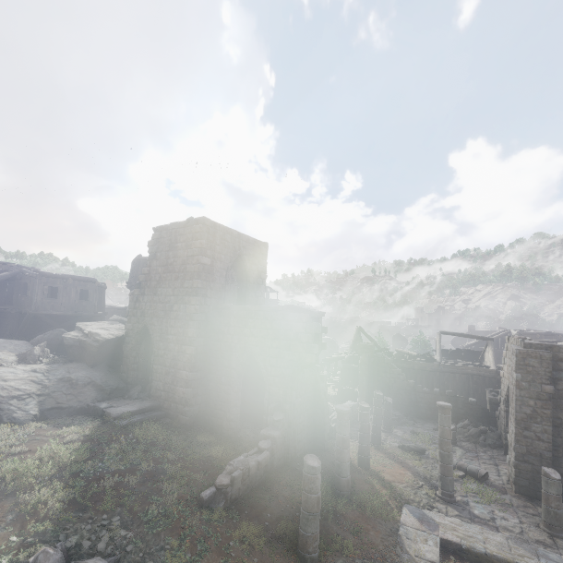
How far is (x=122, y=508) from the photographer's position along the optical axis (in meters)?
8.27

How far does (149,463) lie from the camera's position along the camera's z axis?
1032 cm

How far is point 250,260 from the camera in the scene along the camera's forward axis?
18678 mm

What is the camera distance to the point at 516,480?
13536 mm

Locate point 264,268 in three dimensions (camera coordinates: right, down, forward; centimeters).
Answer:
(-117, -87, 1986)

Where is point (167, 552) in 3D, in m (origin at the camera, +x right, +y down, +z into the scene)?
(-2.87, 6.82, 7.34)

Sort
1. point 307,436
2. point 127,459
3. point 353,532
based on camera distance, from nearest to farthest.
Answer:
point 353,532 → point 127,459 → point 307,436

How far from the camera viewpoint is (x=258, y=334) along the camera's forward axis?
14.0m

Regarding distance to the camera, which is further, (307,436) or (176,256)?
(176,256)

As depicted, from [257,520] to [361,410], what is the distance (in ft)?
23.7

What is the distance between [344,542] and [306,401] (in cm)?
600

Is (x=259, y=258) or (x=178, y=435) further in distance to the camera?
(x=259, y=258)

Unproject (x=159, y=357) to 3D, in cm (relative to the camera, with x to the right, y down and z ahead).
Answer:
(-660, 412, 1580)

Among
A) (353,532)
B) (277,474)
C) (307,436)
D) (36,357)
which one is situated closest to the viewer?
(353,532)

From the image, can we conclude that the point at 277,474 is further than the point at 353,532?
Yes

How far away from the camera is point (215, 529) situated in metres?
8.28

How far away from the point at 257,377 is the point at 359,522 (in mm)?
8725

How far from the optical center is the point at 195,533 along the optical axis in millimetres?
7824

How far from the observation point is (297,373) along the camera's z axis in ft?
41.8

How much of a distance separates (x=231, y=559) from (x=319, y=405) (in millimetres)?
8398

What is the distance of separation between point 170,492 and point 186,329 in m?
7.26

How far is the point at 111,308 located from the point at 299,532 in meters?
47.9

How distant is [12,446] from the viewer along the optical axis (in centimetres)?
1005
